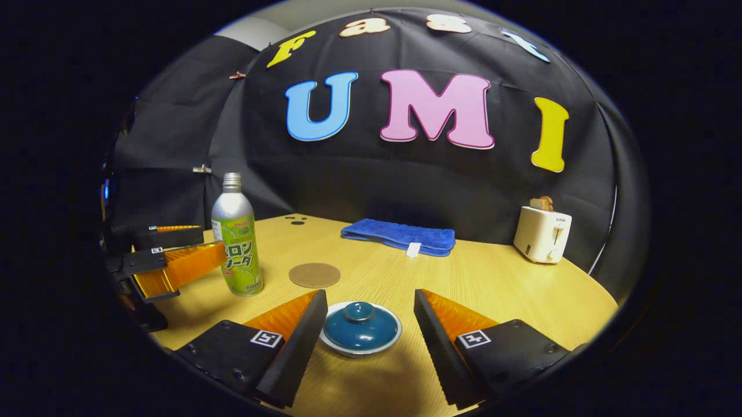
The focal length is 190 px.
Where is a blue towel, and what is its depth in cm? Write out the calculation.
Location: (395, 235)
Endpoints: (341, 229), (453, 244)
Apparent size = √((453 - 341)² + (244 - 229)²) = 113 px
True size ≈ 37.1 cm
Distance = focal length × true size / apparent size = 190 × 37.1 / 113 = 62.4 cm
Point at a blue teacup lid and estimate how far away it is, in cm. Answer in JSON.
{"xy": [362, 329], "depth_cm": 12.4}
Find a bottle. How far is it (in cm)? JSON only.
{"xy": [233, 216], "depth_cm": 18.0}
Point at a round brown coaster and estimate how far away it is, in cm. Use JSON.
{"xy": [313, 275], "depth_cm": 32.0}
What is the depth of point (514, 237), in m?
0.548
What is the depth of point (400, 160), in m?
0.609
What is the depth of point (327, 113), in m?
0.610
